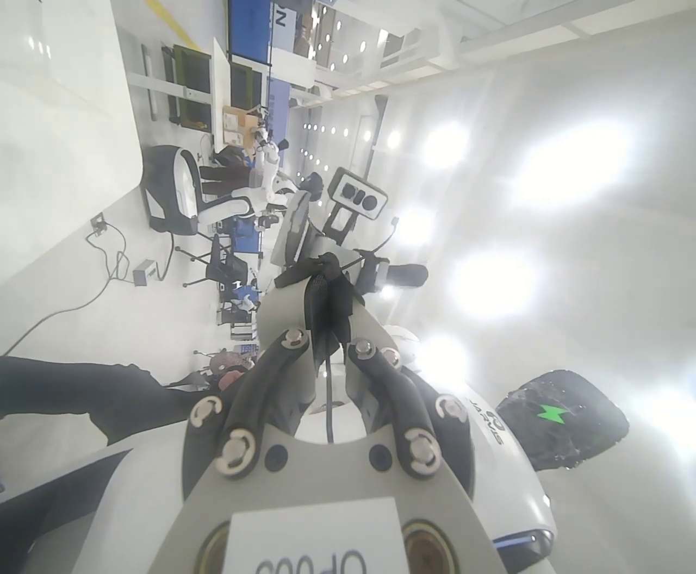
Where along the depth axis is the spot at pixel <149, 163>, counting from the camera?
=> Looks like 70.1 in.
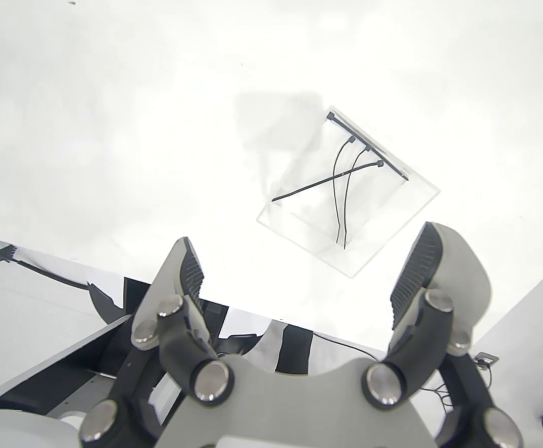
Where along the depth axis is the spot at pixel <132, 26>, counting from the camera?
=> Looks like 6.6 in.
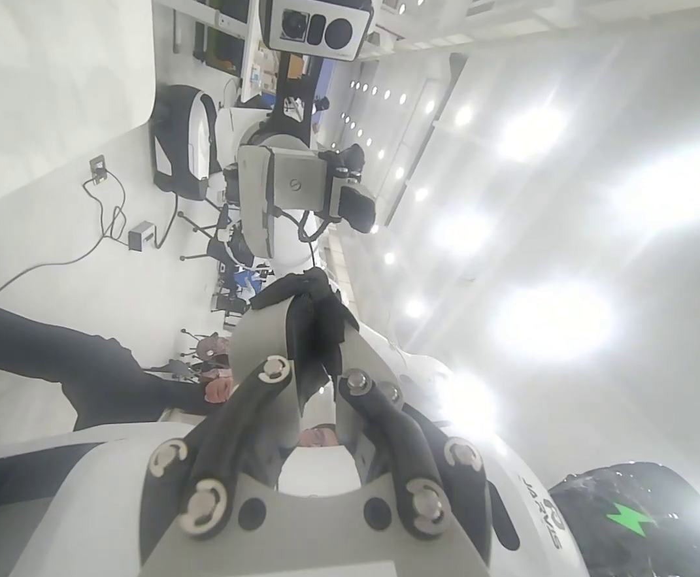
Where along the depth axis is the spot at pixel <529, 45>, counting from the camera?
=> Looks like 188.3 in.
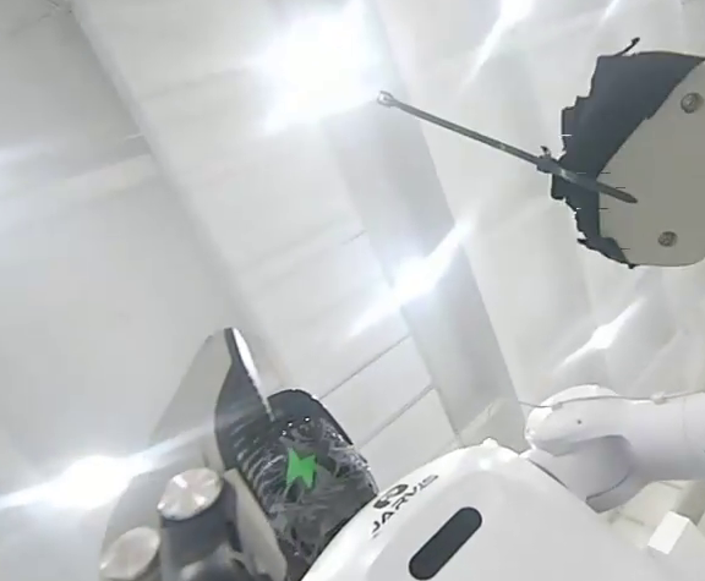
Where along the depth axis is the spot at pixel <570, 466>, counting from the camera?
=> Looks like 21.1 in.
